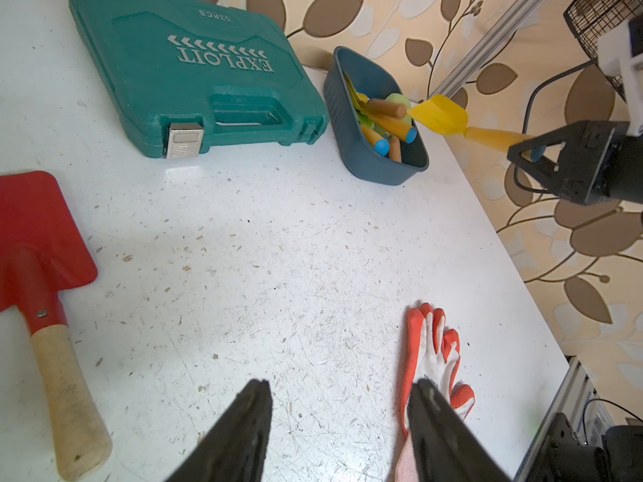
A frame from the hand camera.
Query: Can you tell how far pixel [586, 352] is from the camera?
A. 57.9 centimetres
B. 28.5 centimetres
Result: A. 57.9 centimetres
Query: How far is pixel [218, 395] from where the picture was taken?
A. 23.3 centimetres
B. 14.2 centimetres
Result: A. 23.3 centimetres
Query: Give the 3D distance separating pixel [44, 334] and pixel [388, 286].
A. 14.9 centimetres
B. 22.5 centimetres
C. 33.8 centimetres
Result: C. 33.8 centimetres
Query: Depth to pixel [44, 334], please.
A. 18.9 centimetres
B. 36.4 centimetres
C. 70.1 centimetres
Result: A. 18.9 centimetres
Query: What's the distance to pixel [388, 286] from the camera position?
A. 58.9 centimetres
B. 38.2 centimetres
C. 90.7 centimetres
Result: B. 38.2 centimetres
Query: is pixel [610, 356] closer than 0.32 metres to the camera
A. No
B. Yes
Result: A. No
